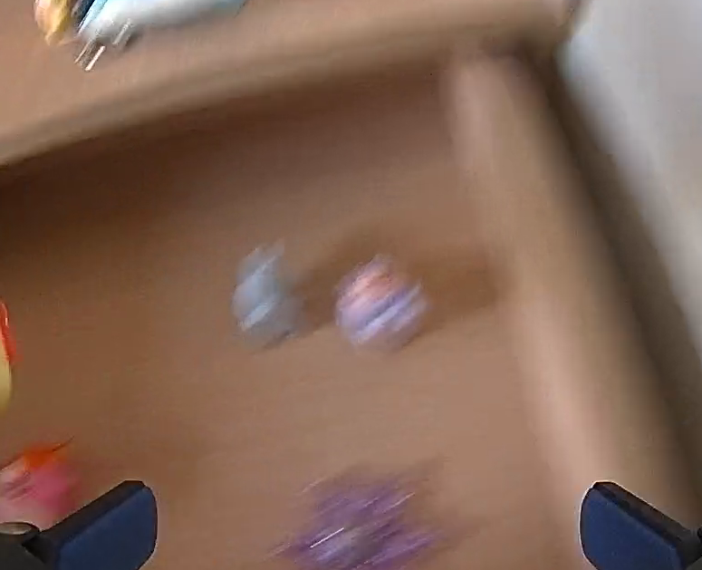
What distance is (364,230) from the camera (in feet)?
1.174

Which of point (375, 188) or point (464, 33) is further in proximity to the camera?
point (375, 188)

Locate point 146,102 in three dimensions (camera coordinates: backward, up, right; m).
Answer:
(-0.290, 0.083, -0.092)

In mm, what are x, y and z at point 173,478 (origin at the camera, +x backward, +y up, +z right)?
(-294, -86, -82)

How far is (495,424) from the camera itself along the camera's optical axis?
0.933 feet

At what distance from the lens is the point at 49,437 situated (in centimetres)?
31.6

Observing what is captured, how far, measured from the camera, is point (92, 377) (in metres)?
0.332

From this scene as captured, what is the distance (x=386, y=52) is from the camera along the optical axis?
28.3 centimetres

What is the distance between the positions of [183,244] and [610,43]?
0.246 metres

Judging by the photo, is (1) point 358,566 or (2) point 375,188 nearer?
(1) point 358,566

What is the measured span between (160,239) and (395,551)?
0.721 feet

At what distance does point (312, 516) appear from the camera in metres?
0.275

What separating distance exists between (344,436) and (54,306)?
0.619 ft

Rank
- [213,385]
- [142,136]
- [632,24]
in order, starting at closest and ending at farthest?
[632,24]
[213,385]
[142,136]

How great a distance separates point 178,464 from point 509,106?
0.213m

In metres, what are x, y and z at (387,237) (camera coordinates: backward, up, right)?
(-0.353, 0.025, 0.018)

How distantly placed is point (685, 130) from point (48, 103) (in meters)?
0.269

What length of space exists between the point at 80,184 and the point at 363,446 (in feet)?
0.871

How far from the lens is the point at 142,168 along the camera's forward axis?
0.420 metres

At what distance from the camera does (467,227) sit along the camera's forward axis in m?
0.349

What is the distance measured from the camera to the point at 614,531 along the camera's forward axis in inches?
4.11

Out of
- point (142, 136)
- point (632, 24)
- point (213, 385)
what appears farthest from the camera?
point (142, 136)

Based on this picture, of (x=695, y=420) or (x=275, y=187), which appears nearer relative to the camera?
(x=695, y=420)
